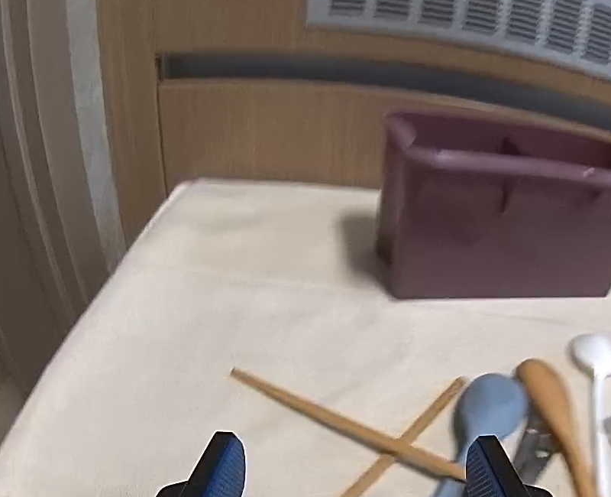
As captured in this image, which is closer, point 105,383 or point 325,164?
point 105,383

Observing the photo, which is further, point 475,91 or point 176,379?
point 475,91

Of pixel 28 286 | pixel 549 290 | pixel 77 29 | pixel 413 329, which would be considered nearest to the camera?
pixel 413 329

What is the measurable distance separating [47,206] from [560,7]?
47.1cm

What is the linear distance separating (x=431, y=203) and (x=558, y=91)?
23.2 centimetres

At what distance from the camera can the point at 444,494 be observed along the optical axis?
175mm

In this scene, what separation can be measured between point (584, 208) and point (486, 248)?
7.1 centimetres

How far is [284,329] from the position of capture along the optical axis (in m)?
0.272

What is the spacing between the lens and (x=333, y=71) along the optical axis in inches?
15.97

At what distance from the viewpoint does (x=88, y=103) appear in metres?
0.403

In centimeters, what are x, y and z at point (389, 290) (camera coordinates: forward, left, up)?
(30.4, -5.5, -2.7)

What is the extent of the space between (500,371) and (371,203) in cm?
20.9

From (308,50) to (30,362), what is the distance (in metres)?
0.445

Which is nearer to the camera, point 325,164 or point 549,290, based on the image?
point 549,290

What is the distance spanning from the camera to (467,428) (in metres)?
0.200

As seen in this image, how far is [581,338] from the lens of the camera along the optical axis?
0.265 meters

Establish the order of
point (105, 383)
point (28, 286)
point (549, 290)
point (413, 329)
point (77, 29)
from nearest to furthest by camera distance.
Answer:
point (105, 383) < point (413, 329) < point (549, 290) < point (77, 29) < point (28, 286)

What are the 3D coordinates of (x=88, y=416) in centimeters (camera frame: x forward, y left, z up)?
(20.9, 11.2, -8.0)

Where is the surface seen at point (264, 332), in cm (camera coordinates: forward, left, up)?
(26.8, 2.4, -4.8)

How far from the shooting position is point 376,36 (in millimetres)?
375

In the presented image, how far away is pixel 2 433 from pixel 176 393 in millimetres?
802

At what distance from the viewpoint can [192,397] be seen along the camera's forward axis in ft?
0.740

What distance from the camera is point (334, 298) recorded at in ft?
0.976
